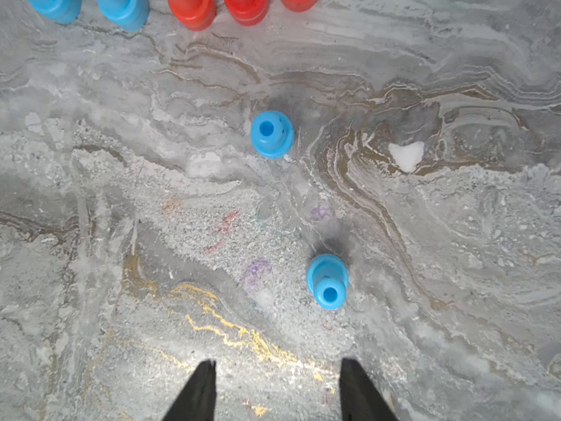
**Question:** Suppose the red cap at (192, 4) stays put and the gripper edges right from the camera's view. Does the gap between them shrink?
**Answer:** no

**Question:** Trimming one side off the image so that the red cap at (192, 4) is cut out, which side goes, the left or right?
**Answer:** left

